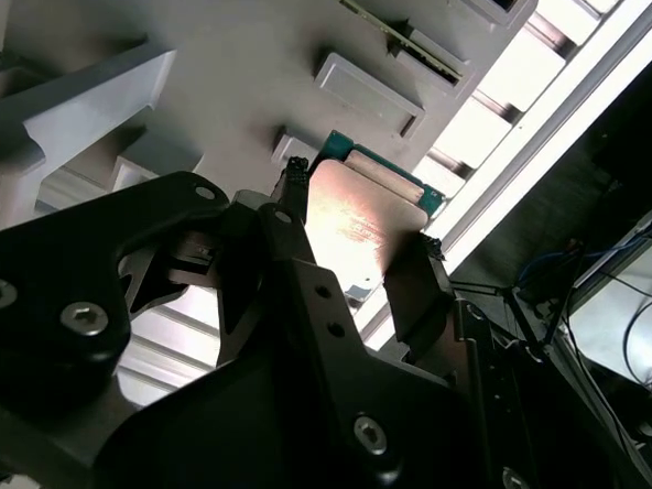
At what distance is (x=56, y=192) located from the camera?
27.1 centimetres

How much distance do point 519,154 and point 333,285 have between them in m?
0.208

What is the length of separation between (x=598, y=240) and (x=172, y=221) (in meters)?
1.214

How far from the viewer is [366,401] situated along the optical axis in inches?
2.65

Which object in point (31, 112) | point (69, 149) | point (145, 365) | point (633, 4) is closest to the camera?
point (31, 112)

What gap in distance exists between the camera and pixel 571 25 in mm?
217

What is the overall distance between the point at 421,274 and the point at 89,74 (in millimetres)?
139

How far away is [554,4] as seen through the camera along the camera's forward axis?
0.698 ft

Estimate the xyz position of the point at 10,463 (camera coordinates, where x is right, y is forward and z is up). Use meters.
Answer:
(-0.043, 0.058, -0.030)

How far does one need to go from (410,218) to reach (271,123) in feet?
0.410

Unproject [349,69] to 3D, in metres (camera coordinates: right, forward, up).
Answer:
(0.012, 0.213, 0.085)

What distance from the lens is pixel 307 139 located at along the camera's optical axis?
24.3 centimetres

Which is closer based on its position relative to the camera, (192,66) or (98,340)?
(98,340)

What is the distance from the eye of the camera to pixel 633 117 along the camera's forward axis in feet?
3.468

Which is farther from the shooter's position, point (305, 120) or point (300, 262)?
point (305, 120)

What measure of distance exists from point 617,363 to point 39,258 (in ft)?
5.353

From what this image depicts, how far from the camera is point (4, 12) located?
21.8 cm

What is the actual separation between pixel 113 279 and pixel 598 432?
0.330 ft

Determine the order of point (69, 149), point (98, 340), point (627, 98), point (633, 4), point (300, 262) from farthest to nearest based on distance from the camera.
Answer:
point (627, 98) → point (633, 4) → point (69, 149) → point (300, 262) → point (98, 340)

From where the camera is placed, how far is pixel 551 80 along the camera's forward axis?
23.2cm

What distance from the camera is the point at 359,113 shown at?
0.234 metres

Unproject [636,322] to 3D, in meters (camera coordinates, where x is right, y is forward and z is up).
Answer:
(0.889, 1.238, -0.223)
